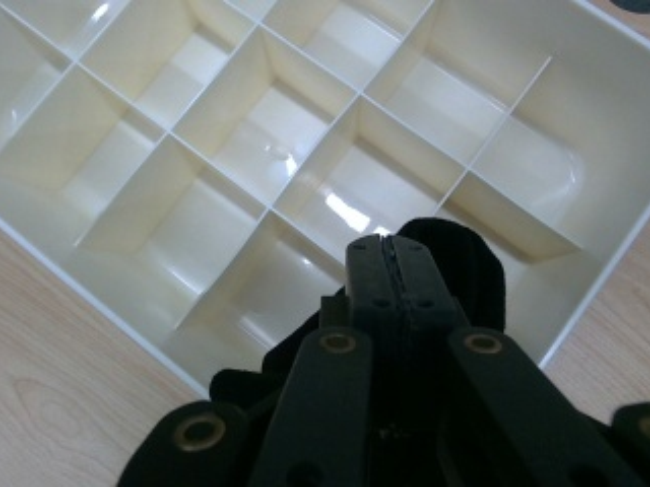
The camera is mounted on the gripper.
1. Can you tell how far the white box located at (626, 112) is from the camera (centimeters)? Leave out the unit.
18.0
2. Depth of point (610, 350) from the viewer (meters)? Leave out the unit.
0.213
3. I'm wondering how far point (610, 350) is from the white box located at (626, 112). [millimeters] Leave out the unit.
115
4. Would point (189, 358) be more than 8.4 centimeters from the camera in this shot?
yes
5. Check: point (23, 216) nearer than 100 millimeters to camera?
no
